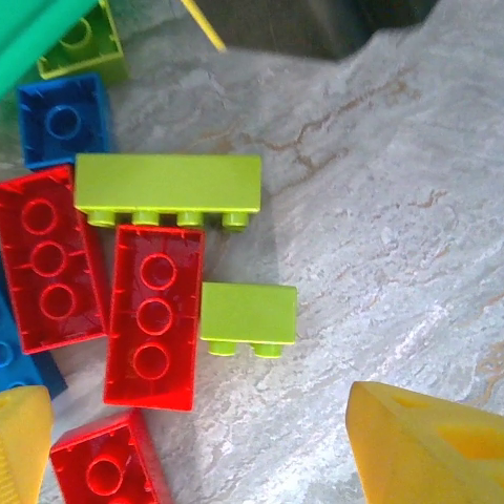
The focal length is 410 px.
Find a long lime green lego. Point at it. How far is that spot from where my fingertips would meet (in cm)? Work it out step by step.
Where the fingertips would meet: at (196, 407), depth ≈ 9.3 cm
Long lime green lego: at (145, 186), depth ≈ 14.1 cm
Ahead = object depth - fingertip depth = 14.1 - 9.3 = 4.8 cm
Right of the fingertips ≈ -1.7 cm
Down from the fingertips ≈ -5.8 cm
Total distance = sqrt(ahead^2 + right^2 + down^2) = sqrt(4.8^2 + (-1.7)^2 + (-5.8)^2) = 7.7 cm
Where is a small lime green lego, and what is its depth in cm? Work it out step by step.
Position in the image: (240, 312)
Opposite edges: (200, 318), (295, 322)
Size in pixels = sqrt((295 - 200)^2 + (322 - 318)^2) = 95 px
Physical size ≈ 3.1 cm
Depth = focal length * physical size / size in pixels = 410 * 3.1 / 95 = 13.4 cm
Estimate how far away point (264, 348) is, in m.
0.14
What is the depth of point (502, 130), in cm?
16.7
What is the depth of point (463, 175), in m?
0.17
